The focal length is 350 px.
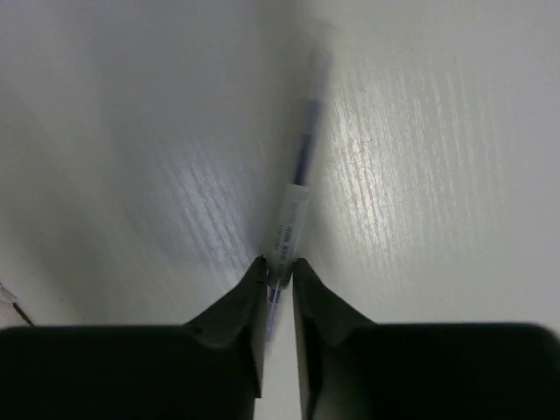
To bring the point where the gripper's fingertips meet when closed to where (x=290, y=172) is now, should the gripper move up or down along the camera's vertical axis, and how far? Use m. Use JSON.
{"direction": "up", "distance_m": 0.038}

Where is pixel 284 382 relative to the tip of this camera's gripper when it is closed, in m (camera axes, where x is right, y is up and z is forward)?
(0.002, -0.069, 0.035)

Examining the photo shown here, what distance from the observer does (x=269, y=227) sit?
0.143m

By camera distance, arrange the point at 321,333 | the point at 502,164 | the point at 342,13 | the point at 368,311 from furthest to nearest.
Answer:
the point at 368,311 > the point at 502,164 > the point at 342,13 > the point at 321,333

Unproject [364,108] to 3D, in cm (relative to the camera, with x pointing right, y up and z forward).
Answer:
(2.8, 3.8, 12.3)

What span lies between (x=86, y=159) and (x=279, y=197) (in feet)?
0.247

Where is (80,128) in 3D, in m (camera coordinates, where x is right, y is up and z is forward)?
(-0.075, 0.032, 0.125)

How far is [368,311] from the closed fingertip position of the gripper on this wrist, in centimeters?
5.1

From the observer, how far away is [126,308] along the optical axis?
0.161 metres

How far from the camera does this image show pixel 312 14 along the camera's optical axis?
110 mm

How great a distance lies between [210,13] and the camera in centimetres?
11.0

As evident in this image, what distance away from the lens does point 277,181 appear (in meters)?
0.135

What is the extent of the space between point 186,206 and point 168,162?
0.019 metres

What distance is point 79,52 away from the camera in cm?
11.4

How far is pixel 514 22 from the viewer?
0.111 m

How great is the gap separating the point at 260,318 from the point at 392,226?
73 millimetres

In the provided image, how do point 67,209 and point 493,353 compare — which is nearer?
point 493,353

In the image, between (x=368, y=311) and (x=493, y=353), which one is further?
(x=368, y=311)

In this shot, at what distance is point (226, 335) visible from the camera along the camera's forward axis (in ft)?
0.228

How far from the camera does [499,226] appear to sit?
0.143 m

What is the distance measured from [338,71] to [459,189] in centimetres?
6.7

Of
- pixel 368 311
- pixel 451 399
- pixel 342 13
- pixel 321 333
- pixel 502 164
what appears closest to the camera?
pixel 451 399

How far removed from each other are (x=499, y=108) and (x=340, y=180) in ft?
0.203

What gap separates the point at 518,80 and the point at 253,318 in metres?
0.120

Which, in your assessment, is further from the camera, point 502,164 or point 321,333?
point 502,164

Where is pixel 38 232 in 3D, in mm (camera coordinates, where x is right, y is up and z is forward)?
(-105, -8, 144)

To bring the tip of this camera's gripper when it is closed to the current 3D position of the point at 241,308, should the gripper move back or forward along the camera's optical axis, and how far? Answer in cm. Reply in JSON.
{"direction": "back", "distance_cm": 6.0}
